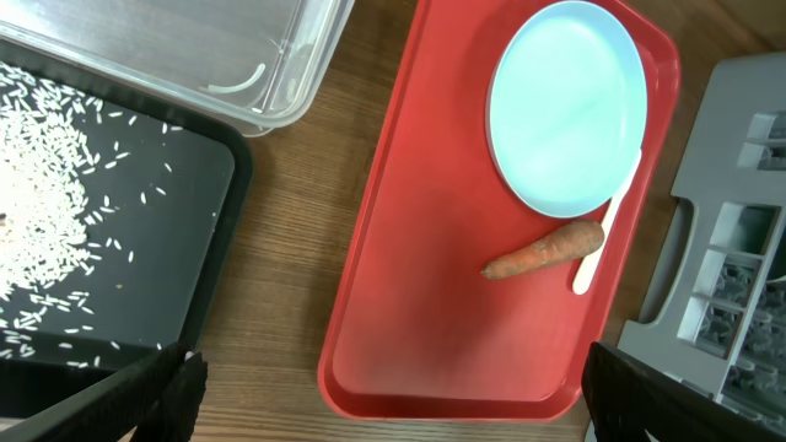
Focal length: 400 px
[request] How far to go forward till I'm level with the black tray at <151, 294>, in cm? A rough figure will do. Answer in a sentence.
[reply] Along the gripper's pointing direction, the black tray at <151, 294> lies ahead of the fingertips by 14cm.
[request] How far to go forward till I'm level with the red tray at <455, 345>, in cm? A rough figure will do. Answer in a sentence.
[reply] Along the gripper's pointing direction, the red tray at <455, 345> lies ahead of the fingertips by 20cm.
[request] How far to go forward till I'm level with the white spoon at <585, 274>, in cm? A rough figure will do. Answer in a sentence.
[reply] Along the gripper's pointing direction, the white spoon at <585, 274> lies ahead of the fingertips by 27cm.
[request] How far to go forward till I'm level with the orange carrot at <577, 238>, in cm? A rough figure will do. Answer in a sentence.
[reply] Along the gripper's pointing direction, the orange carrot at <577, 238> lies ahead of the fingertips by 24cm.
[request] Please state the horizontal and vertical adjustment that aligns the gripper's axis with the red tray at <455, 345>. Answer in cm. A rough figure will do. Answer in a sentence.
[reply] Aligning the claw with the red tray at <455, 345> in the tool frame takes 6cm right and 19cm down.
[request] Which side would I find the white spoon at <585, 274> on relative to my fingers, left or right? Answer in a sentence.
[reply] With the gripper as reference, the white spoon at <585, 274> sits to the right.
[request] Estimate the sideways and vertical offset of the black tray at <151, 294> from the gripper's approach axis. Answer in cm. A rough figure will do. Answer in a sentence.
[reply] To line the gripper up with the black tray at <151, 294> in its own frame, it should move 16cm left and 8cm down.
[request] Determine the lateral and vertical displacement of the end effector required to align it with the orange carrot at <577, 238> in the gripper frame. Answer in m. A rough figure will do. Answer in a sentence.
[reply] Aligning the claw with the orange carrot at <577, 238> in the end effector's frame takes 0.17m right and 0.10m down.
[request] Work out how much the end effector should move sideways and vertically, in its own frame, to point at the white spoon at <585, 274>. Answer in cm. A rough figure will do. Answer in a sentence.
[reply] In the tool frame, pointing the fingers straight at the white spoon at <585, 274> calls for a shift of 19cm right and 15cm down.
